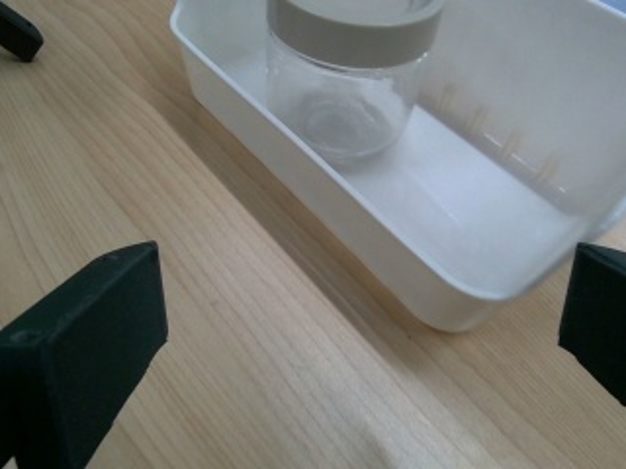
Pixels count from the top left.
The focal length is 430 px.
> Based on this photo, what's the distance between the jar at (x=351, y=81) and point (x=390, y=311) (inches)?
4.1 in
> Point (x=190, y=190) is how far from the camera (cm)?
22.7 cm
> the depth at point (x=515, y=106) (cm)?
23.7 cm
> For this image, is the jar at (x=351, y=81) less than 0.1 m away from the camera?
Nope
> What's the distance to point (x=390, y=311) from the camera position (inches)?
7.6 in
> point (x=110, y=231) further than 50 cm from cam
Nope
